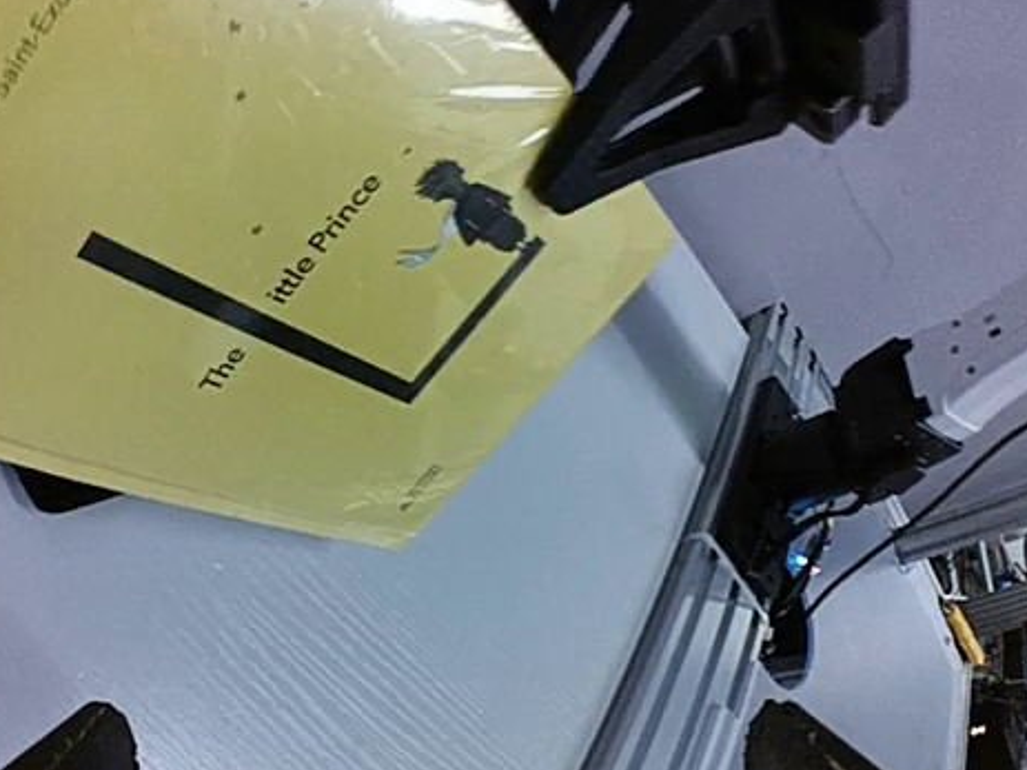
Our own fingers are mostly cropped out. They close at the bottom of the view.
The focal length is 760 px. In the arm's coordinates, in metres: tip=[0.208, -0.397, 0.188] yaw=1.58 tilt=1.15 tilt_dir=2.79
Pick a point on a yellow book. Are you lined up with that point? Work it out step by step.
Yellow book: pixel (169, 223)
Going straight down, the gripper lands at: (120, 754)
Offset right in the image ≈ -0.046 m (as if seen from straight overhead; perspective puts the point's pixel right of the landing spot)
Offset up in the image ≈ 0.095 m
Image right, in the arm's axes = (cos(yaw), sin(yaw)) = (cos(1.58), sin(1.58)) = (-0.009, 1.000)
Image up, in the arm's axes = (-sin(yaw), cos(yaw)) = (-1.000, -0.009)
Move = offset right × image right + offset up × image up = -0.046 × (-0.009, 1.000) + 0.095 × (-1.000, -0.009) = (-0.095, -0.047) m
New position = tip + move = (0.208, -0.397) + (-0.095, -0.047) = (0.113, -0.444) m
Distance to move = √((-0.095)² + (-0.047)²) = 0.106 m
Lined up (within 0.02 m)? 0.106 ≥ 0.02, so no
